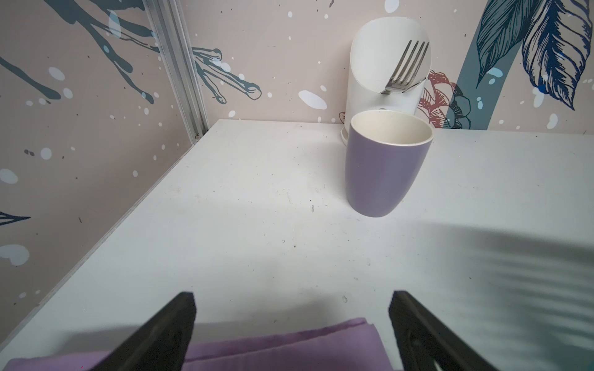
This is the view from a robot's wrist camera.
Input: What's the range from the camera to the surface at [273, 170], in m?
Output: 0.344 metres.
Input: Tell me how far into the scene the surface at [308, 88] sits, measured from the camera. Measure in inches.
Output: 17.5 inches.
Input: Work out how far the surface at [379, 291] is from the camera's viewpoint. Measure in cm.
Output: 19.6 centimetres.
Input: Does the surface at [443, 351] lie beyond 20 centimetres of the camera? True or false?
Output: False.
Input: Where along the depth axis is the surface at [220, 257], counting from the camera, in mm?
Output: 226 millimetres.
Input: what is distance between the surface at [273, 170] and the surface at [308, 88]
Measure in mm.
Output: 208 millimetres.
